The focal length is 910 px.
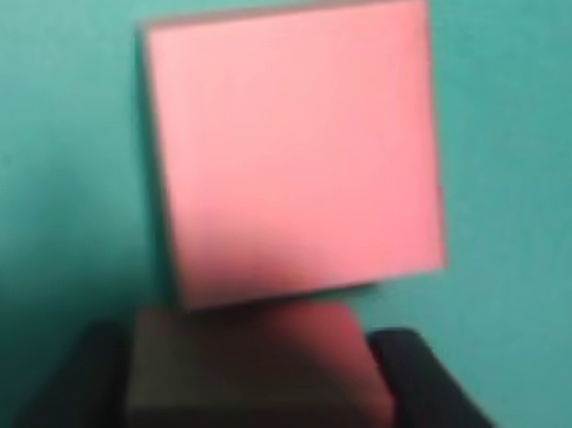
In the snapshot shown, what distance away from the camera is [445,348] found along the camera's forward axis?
136 mm

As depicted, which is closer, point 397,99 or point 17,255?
point 397,99

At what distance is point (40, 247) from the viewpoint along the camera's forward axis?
0.395 ft

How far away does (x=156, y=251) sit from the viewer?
0.123 meters

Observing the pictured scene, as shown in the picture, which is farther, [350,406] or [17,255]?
[17,255]

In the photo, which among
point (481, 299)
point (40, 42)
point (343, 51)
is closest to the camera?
point (343, 51)

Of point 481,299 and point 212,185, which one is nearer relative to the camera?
point 212,185

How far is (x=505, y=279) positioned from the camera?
0.441ft

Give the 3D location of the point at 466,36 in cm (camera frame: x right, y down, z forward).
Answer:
(2.4, -2.4, 12.3)

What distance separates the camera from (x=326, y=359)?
0.349 feet

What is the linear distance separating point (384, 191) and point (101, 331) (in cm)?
4.2

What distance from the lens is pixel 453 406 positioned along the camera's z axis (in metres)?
0.096

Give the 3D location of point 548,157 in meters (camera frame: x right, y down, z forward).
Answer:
(0.037, -0.008, 0.130)

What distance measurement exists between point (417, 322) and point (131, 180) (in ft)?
0.150

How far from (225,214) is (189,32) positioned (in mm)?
19

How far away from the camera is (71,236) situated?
121 mm

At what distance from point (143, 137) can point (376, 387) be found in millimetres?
44

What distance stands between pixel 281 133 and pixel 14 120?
0.041 metres

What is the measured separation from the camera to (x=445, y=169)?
0.128 meters

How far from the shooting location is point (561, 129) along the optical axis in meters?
0.129

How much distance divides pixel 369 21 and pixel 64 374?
0.051m

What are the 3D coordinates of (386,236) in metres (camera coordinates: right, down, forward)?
(0.011, 0.002, 0.098)

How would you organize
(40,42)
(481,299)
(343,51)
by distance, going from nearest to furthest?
(343,51) → (40,42) → (481,299)
